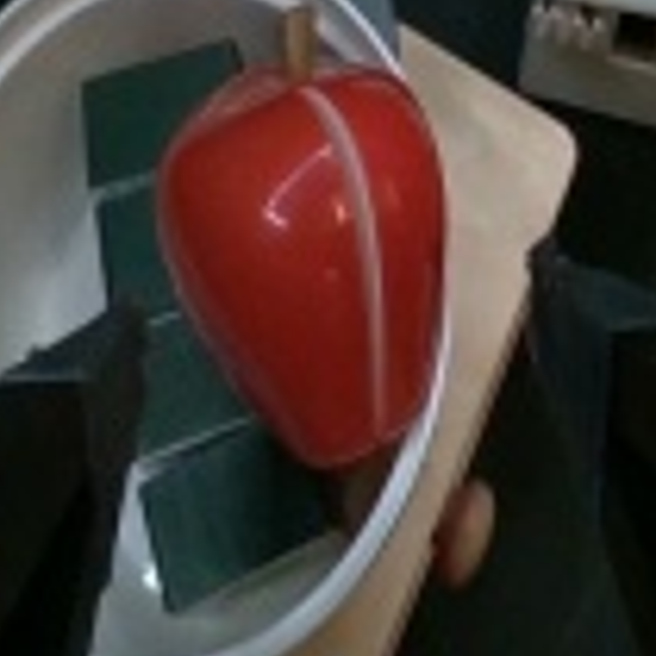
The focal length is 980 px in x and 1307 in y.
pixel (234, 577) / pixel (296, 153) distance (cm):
6.7
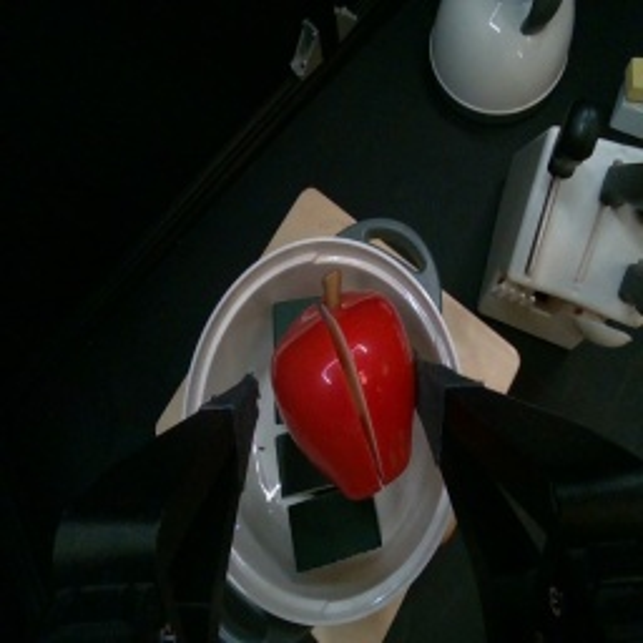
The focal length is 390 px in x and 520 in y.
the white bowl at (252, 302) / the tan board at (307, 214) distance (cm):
7.4
